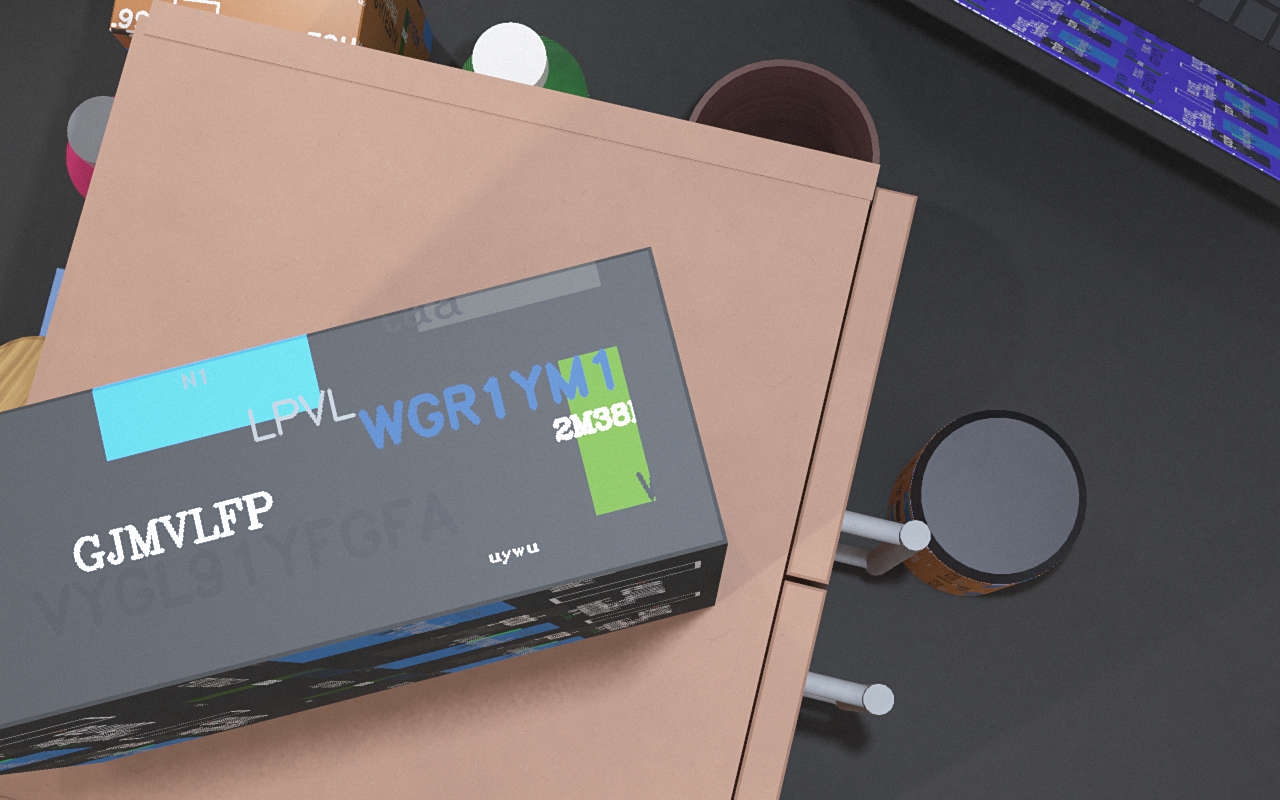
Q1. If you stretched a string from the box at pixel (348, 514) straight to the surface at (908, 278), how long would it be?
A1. 0.623 m

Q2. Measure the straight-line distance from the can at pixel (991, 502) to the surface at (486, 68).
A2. 0.276 m

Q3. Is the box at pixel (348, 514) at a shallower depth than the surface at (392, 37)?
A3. yep

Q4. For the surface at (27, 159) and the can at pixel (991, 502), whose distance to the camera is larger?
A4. the surface at (27, 159)

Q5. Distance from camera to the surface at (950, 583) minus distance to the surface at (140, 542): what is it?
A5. 0.512 m

